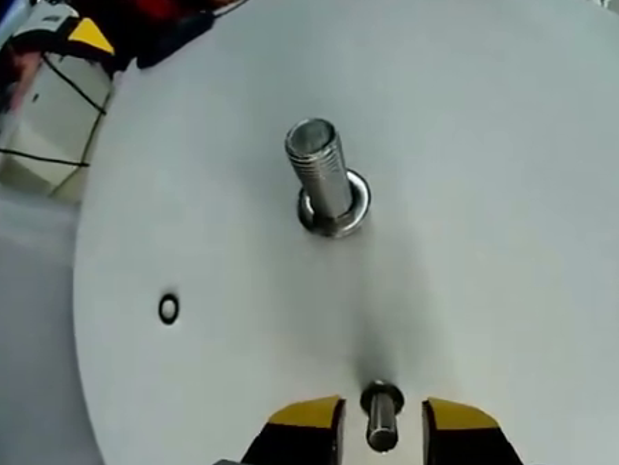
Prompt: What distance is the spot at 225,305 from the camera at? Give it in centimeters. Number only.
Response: 15.8

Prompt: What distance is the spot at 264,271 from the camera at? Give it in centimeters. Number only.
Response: 15.8

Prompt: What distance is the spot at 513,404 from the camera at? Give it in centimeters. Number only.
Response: 10.2

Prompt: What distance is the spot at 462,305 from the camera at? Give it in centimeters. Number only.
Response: 12.7

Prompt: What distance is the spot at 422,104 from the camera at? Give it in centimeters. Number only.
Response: 17.5

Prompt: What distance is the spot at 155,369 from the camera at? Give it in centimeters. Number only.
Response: 15.7

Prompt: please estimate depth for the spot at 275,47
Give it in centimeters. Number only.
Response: 23.5

